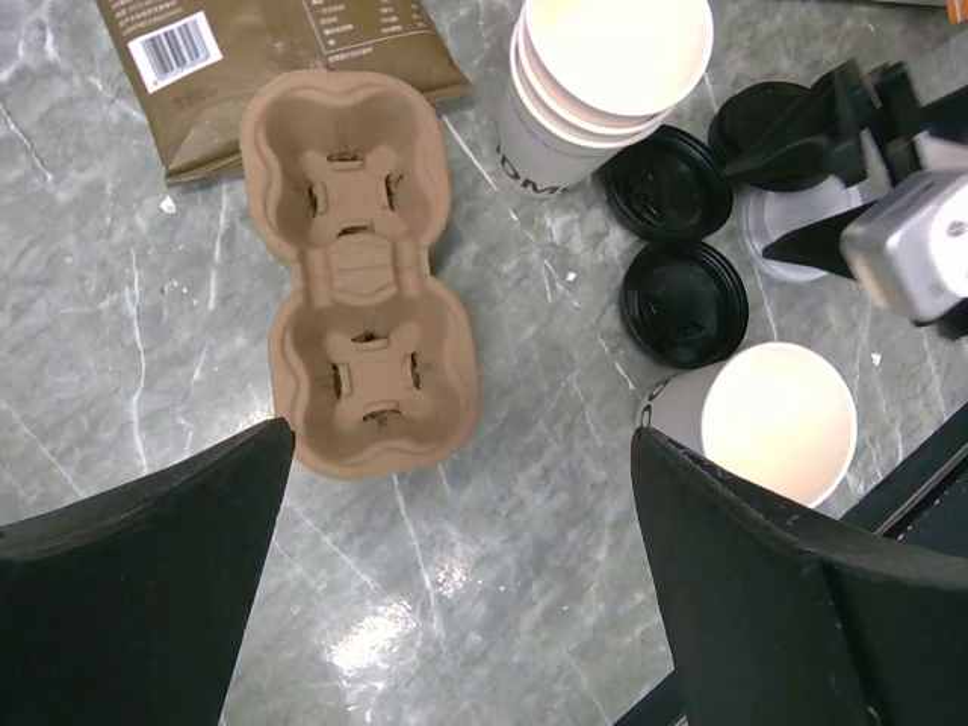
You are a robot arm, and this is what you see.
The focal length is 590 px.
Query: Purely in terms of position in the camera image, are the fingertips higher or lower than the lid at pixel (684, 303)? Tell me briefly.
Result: In the camera image, the fingertips appear lower than the lid at pixel (684, 303).
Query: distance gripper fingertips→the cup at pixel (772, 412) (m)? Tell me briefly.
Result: 0.224 m from the fingertips.
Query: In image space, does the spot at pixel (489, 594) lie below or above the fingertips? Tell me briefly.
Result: The spot at pixel (489, 594) appears below the fingertips in the picture.
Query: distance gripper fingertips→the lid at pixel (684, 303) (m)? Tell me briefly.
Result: 0.303 m from the fingertips.
